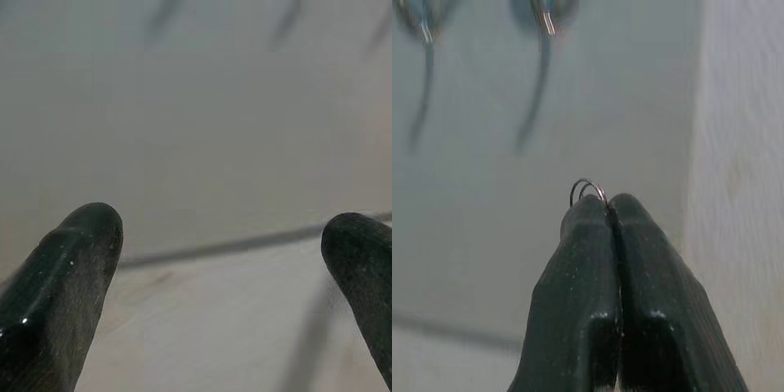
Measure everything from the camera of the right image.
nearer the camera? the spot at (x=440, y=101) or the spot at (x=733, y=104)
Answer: The spot at (x=733, y=104)
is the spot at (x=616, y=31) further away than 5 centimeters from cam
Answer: Yes
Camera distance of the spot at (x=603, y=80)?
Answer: 12.9 centimeters
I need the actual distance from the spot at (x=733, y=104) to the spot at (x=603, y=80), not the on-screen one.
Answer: 4.9 centimeters
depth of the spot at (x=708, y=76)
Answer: 12.2 centimeters
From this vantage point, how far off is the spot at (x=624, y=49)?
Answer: 12.6 centimeters
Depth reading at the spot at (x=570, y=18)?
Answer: 12.8 centimeters
